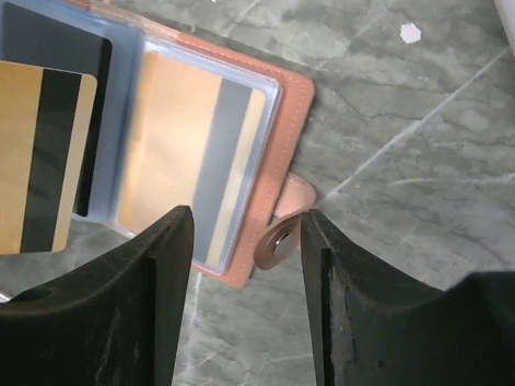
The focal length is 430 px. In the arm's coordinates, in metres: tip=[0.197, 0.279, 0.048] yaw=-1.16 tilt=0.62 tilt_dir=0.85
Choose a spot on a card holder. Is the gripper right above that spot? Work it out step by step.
Card holder: at (272, 191)
Where the gripper would land: (277, 181)
Offset right in the image ≈ -0.002 m
Offset up in the image ≈ -0.005 m
Image right, in the arm's axes = (cos(yaw), sin(yaw)) = (cos(-1.16), sin(-1.16)) = (0.399, -0.917)
Image up, in the arm's axes = (-sin(yaw), cos(yaw)) = (0.917, 0.399)
Move = offset right * image right + offset up * image up = -0.002 * (0.399, -0.917) + (-0.005) * (0.917, 0.399) = (-0.005, 0.000) m
Target = tip + move = (0.197, 0.279) + (-0.005, 0.000) = (0.192, 0.279) m
Length of the move = sqrt((-0.005)^2 + 0.000^2) = 0.005 m
Lined up (within 0.02 m)? 0.005 < 0.02, so yes
